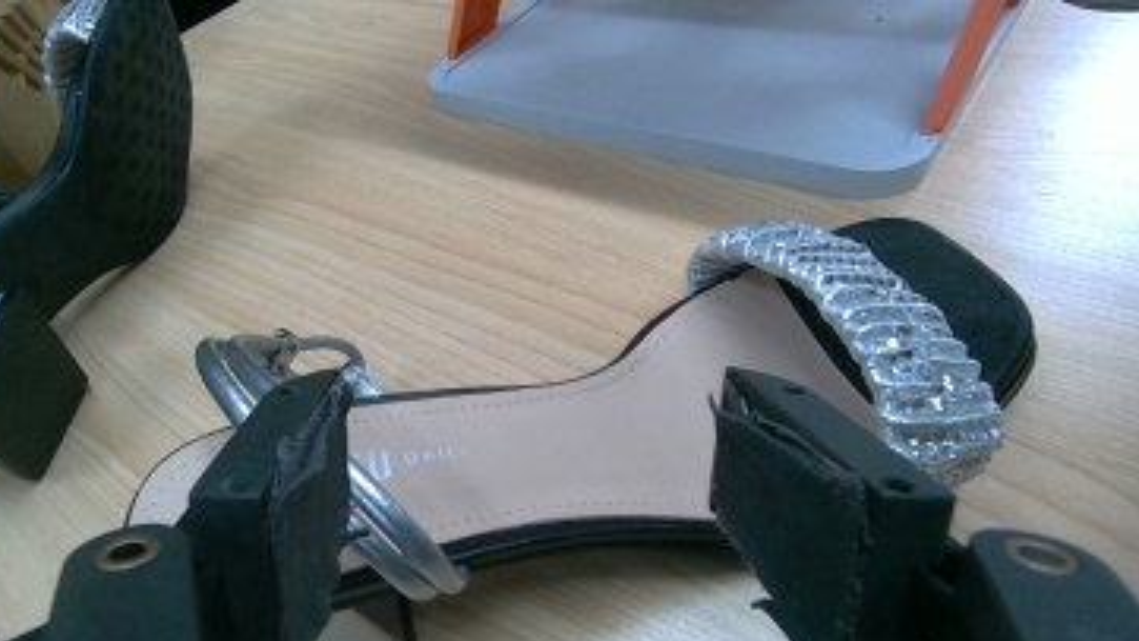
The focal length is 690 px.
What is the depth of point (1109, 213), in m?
0.23
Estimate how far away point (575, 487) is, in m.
0.16
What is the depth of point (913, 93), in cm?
27.5
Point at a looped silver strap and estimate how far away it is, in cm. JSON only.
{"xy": [935, 402], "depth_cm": 14.4}
